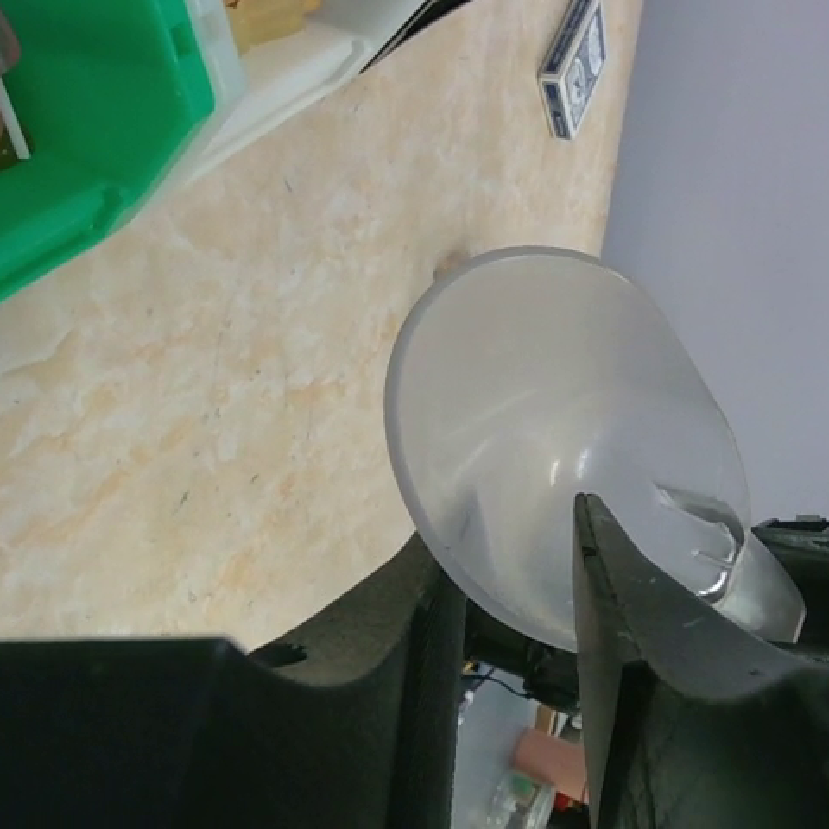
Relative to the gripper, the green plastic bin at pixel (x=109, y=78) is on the left.
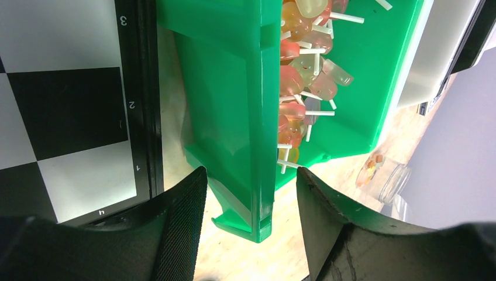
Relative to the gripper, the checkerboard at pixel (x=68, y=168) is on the left.
